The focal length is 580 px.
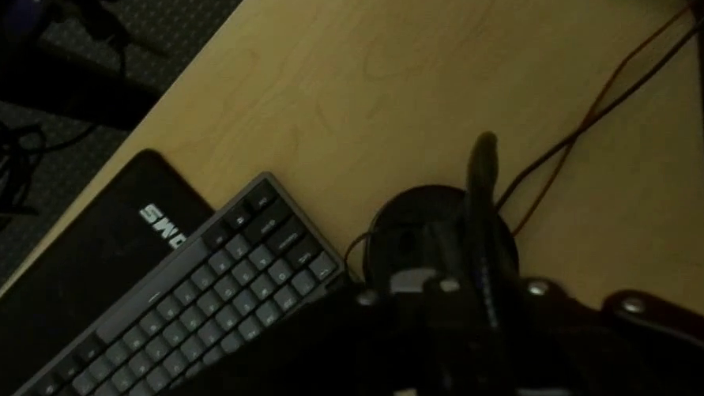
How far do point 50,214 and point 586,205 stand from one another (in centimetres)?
130.7

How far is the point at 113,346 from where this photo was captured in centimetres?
48.7

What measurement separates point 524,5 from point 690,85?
157 millimetres

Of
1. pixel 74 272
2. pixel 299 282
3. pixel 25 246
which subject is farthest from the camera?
pixel 25 246

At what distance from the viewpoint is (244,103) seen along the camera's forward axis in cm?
50.4

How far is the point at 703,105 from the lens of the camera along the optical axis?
0.487 m

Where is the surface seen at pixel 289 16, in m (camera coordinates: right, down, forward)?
(-0.054, -0.156, 0.500)

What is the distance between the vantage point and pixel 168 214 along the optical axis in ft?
1.668

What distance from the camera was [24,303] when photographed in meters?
0.521

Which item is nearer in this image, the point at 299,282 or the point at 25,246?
the point at 299,282

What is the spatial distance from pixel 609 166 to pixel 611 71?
0.081 metres

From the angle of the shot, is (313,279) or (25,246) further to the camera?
(25,246)

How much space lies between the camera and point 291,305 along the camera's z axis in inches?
18.28

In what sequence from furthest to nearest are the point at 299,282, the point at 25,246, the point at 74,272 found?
the point at 25,246 → the point at 74,272 → the point at 299,282

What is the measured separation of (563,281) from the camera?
497 millimetres

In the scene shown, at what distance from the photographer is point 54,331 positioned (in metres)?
0.518

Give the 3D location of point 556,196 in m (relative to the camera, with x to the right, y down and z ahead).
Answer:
(0.177, -0.001, 0.497)

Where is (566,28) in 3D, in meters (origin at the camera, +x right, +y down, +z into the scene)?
(0.182, -0.144, 0.489)

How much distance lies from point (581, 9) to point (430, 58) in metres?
0.134

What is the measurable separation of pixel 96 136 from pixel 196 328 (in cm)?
106.5

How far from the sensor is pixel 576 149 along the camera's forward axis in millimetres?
496

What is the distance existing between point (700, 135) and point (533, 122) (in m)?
0.143

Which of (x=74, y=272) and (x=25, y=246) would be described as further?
(x=25, y=246)
